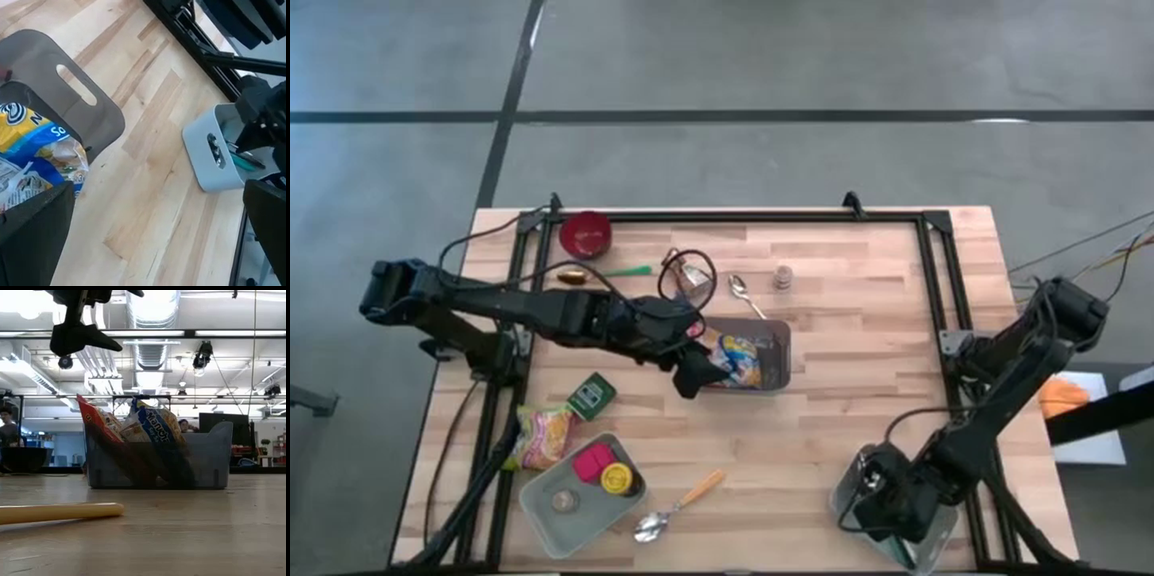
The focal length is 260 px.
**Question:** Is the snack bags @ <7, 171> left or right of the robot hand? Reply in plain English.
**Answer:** To grasp the snack bags @ <7, 171>, the jaws have to slide left.

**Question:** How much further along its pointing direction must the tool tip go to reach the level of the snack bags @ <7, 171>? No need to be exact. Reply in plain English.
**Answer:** In the gripper's forward direction, the gap from the tips to the snack bags @ <7, 171> measures 7 centimetres.

